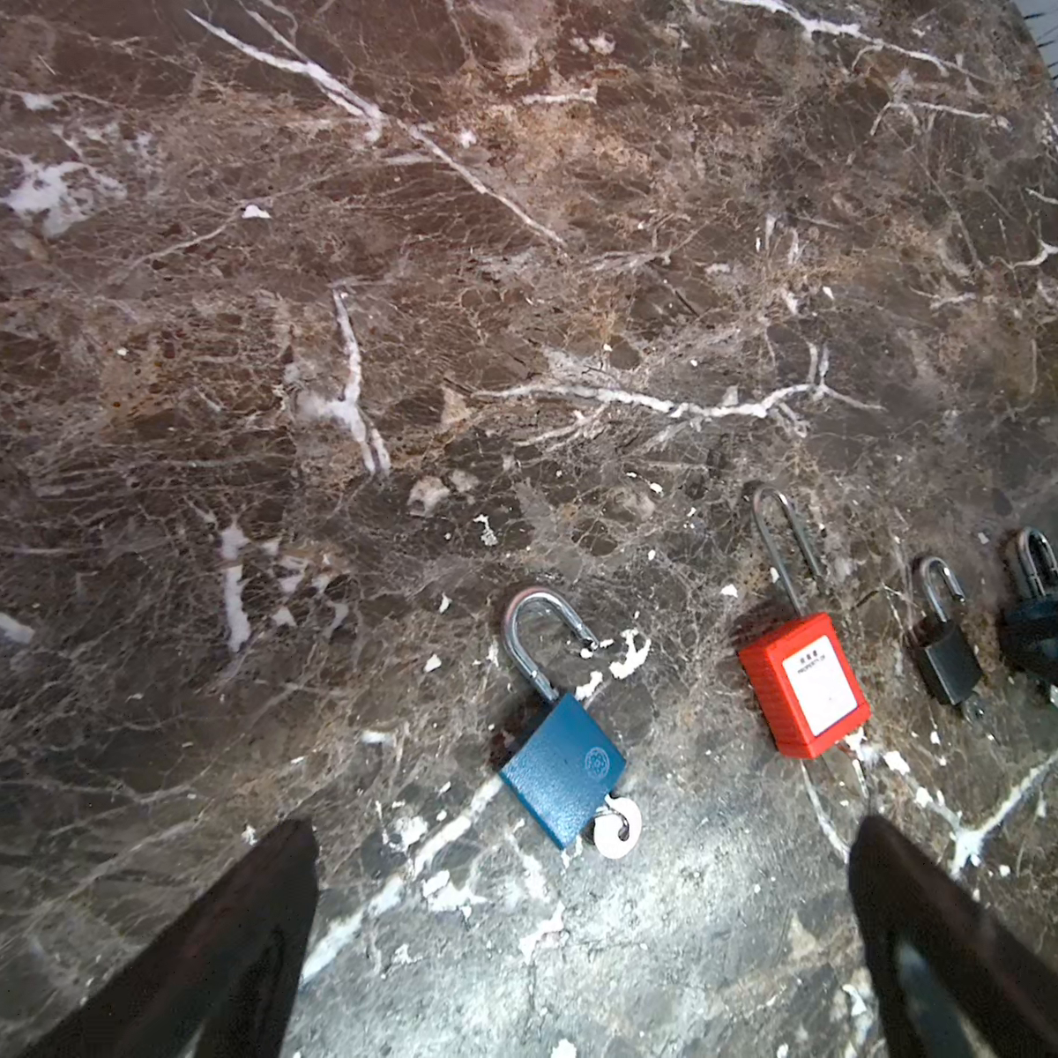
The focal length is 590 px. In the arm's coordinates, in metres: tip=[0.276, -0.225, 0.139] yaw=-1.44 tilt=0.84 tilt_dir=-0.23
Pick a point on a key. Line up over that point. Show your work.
Key: at (618, 829)
Going straight down, the gripper lands at: (435, 779)
Error right in the picture ≈ 0.065 m
Error up in the picture ≈ -0.017 m
Picture right, in the arm's axes = (cos(yaw), sin(yaw)) = (cos(-1.44), sin(-1.44)) = (0.130, -0.991)
Picture up, in the arm's axes = (-sin(yaw), cos(yaw)) = (0.991, 0.130)
Move = error right × picture right + error up × picture up = 0.065 × (0.130, -0.991) + (-0.017) × (0.991, 0.130) = (-0.008, -0.067) m
New position = tip + move = (0.276, -0.225) + (-0.008, -0.067) = (0.268, -0.292) m
Length of the move = √((-0.008)² + (-0.067)²) = 0.067 m
Lined up already (within 0.02 m)? 0.067 ≥ 0.02, so no
